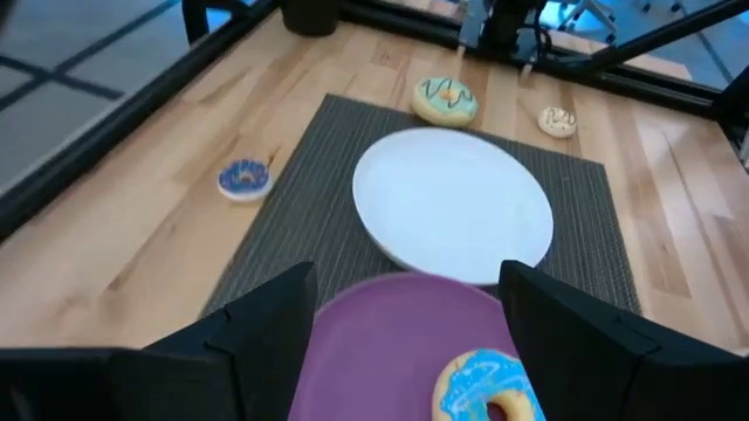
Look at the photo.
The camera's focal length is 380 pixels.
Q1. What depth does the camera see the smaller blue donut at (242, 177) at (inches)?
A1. 13.8 inches

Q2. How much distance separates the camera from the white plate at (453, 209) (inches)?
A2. 14.9 inches

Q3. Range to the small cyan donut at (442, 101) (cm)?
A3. 45.8 centimeters

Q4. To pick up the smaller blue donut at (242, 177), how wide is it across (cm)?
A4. 4.5 centimeters

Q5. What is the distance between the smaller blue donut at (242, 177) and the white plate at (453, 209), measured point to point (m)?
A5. 0.204 meters

